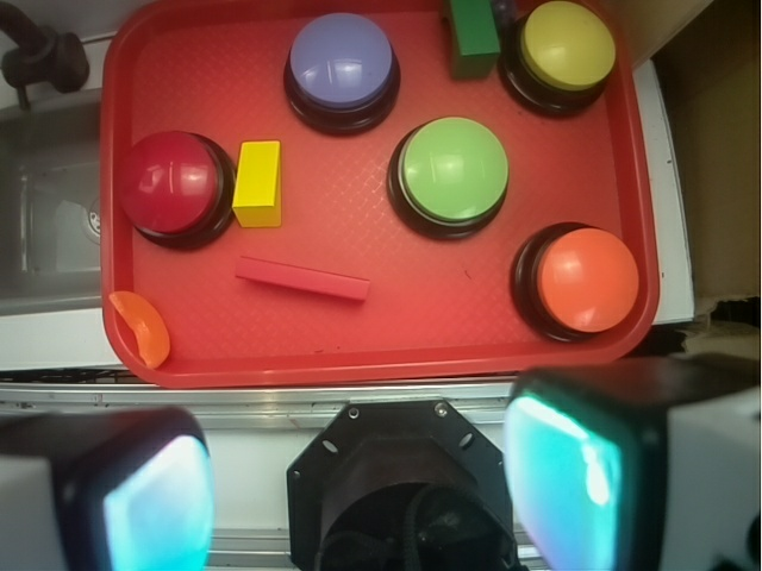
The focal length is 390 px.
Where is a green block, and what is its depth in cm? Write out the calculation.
Location: (474, 37)
Edge pixels: (451, 41), (496, 35)
Span in pixels = √((496 − 451)² + (41 − 35)²) = 45 px
True span ≈ 3.3 cm
Distance = focal length × true span / span in pixels = 390 × 3.3 / 45 = 28.6 cm
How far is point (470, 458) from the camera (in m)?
0.255
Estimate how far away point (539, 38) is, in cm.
27.0
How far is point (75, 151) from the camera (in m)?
0.298
